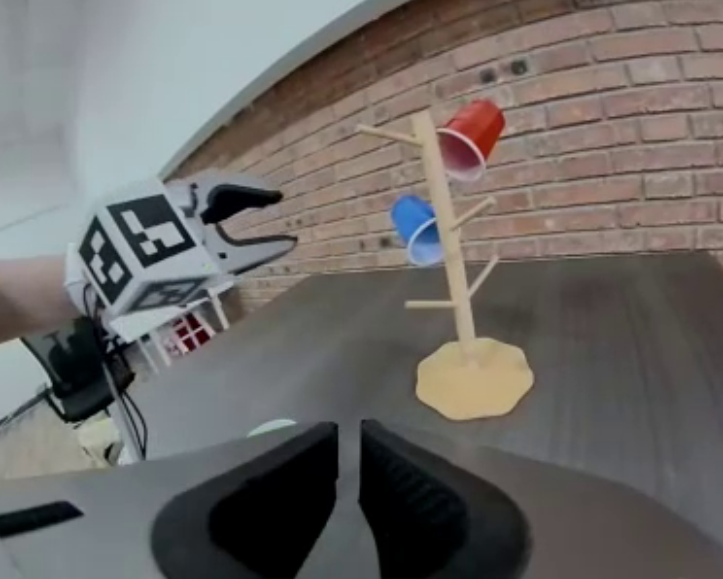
Checking: how far is the spot at pixel (383, 457) from my camera right now? Measure in cm.
It's 9.2 cm away.
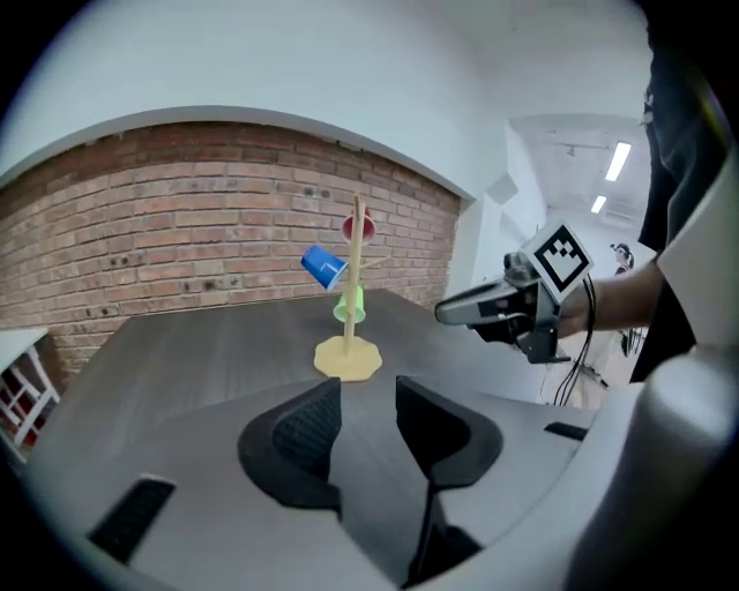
Checking: how far is the spot at pixel (312, 334) from my camera right now? Measure in cm.
It's 48.7 cm away.
